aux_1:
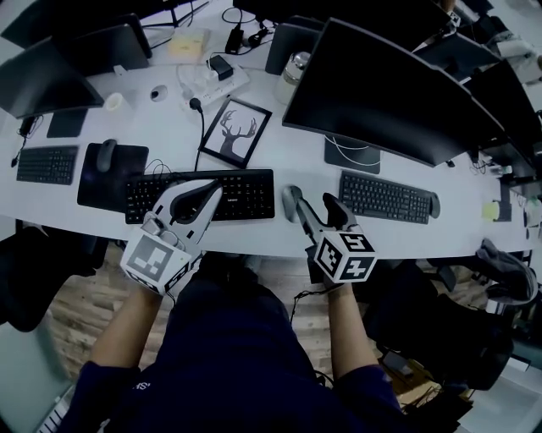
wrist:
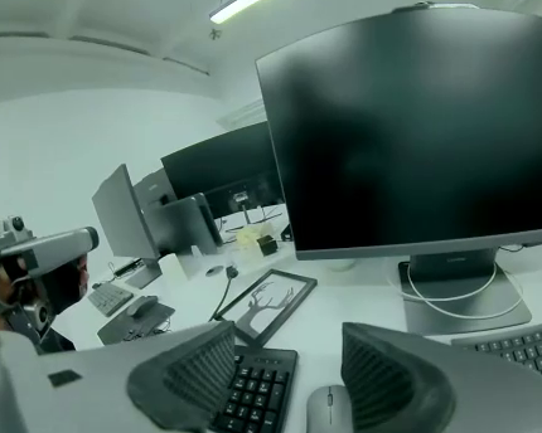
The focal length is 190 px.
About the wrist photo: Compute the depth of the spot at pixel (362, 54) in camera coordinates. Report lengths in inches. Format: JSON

{"result_in": 7.0}

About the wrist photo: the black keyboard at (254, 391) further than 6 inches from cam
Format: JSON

{"result": true}

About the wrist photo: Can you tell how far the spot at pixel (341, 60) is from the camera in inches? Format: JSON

{"result_in": 7.6}

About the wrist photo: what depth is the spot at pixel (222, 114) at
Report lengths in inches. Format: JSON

{"result_in": 129.6}

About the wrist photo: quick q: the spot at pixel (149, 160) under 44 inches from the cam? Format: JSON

{"result": false}

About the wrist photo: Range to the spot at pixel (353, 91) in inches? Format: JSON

{"result_in": 7.8}

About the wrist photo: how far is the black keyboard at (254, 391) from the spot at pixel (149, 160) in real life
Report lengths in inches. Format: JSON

{"result_in": 99.7}

